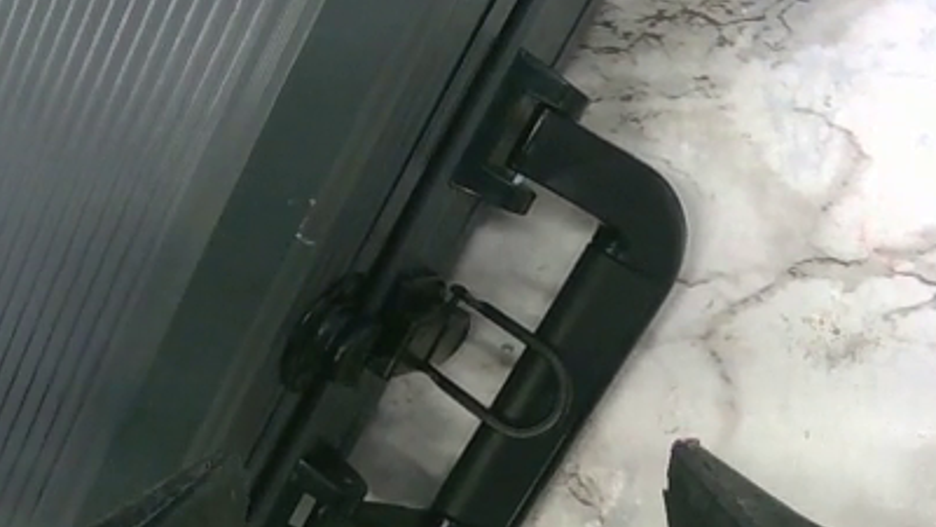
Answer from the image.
Measured from the camera, the handle at pixel (621, 277) is 0.25 metres away.
The lateral shift required before the jaws line up with the handle at pixel (621, 277) is 0.04 metres right.
